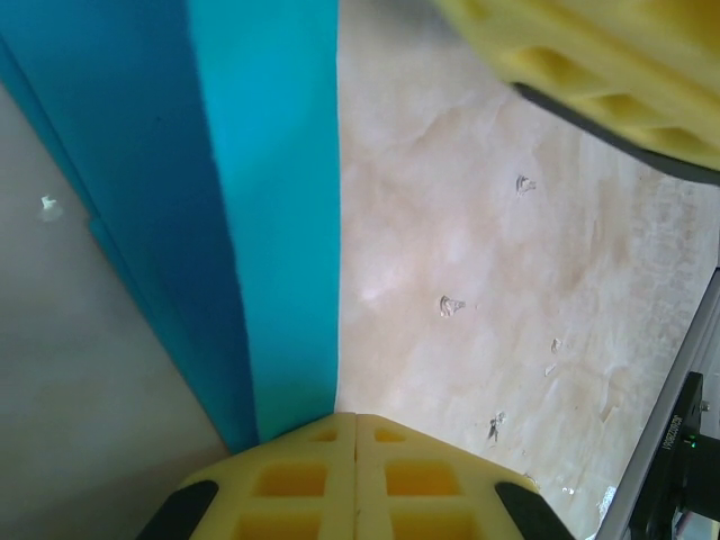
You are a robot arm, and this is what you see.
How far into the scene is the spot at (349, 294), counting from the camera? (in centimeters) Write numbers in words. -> nine centimetres
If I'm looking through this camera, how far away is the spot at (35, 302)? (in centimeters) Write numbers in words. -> six centimetres
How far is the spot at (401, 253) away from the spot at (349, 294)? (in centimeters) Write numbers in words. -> two centimetres
